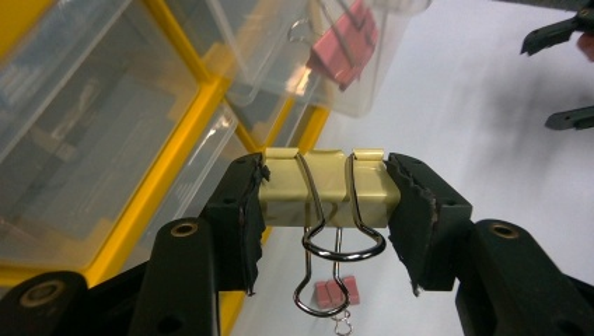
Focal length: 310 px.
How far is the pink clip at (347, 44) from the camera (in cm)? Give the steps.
Physical size: about 1.9 cm
Opposite edges: (331, 29), (366, 62)
Size in the image = sqrt((366 - 331)^2 + (62 - 29)^2) = 48 px
Distance = focal length * physical size / size in the image = 310 * 1.9 / 48 = 12.3 cm
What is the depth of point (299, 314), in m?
0.319
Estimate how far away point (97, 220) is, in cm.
14.1
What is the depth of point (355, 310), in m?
0.313
